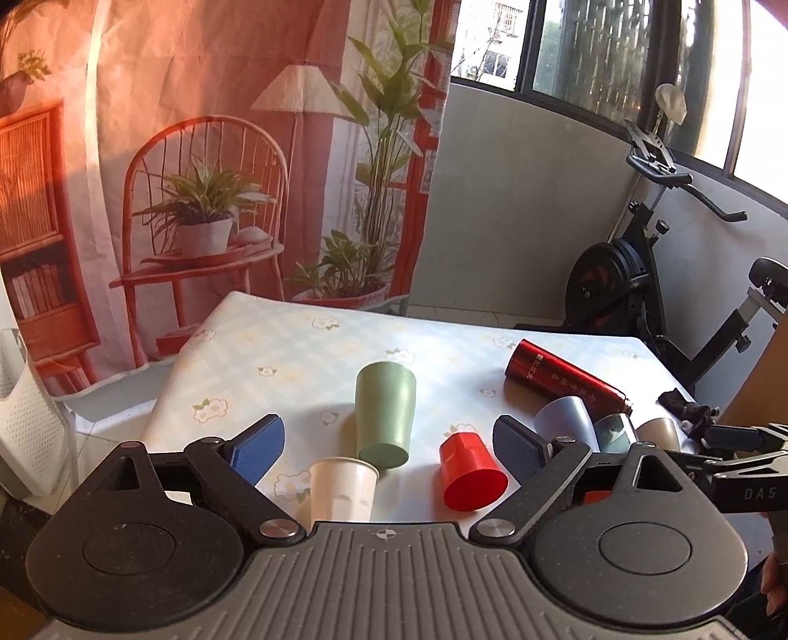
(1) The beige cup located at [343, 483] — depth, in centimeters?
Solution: about 28.3 cm
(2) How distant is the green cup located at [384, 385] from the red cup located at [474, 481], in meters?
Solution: about 0.137 m
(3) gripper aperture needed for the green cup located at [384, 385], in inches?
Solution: about 2.4 in
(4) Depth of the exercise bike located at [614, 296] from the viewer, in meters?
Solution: about 1.178 m
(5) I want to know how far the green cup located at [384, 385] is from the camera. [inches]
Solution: about 15.1 in
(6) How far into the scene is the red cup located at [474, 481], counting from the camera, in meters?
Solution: about 0.312 m
